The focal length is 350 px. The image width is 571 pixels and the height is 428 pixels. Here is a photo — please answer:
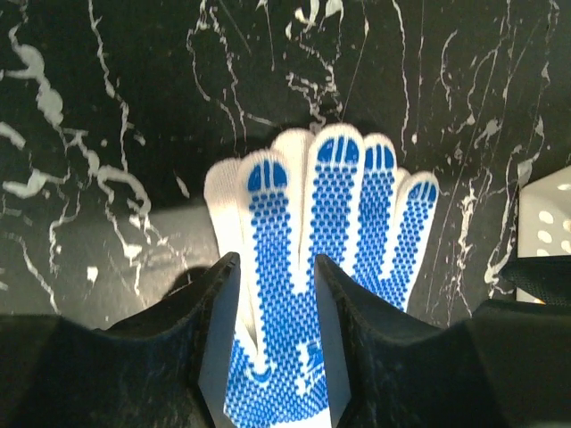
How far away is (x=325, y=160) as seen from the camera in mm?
169

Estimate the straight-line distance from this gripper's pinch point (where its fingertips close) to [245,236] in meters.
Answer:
0.027

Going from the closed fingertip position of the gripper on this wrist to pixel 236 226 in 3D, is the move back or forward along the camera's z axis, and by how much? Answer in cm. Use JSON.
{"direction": "forward", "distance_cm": 1.9}

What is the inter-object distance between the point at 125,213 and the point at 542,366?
0.161 m

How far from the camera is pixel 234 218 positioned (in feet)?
0.549

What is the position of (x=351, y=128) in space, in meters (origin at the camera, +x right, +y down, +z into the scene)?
(0.035, -0.043, 0.168)

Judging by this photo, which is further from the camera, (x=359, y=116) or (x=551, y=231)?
(x=551, y=231)

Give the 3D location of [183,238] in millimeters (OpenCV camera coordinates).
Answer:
(-47, 11, 173)

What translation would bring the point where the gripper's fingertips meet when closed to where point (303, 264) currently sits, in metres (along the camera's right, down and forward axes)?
(0.014, 0.006, 0.036)

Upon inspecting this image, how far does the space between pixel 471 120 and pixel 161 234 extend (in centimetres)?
18.6

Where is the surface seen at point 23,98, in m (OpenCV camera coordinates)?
(-0.098, -0.046, 0.133)

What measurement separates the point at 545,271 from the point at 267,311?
0.450ft

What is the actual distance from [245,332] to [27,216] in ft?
0.383

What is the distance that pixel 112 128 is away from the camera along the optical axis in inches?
5.77

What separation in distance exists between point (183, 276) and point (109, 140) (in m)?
0.075

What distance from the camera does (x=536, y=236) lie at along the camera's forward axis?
0.766ft

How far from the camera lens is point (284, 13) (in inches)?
6.00

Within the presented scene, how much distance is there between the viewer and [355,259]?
194 millimetres

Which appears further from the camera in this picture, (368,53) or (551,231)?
(551,231)

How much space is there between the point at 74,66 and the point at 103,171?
0.042 meters

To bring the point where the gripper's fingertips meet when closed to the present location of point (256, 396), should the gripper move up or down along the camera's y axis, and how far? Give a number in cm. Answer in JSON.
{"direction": "down", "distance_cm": 8.4}

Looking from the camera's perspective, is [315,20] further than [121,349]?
Yes

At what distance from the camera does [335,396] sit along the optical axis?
0.302 feet

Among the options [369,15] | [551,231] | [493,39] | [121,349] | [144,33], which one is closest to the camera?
[121,349]

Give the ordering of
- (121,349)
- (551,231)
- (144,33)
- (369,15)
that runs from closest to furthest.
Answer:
(121,349)
(144,33)
(369,15)
(551,231)

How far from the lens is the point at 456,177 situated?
8.51 inches

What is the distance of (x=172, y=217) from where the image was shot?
0.551ft
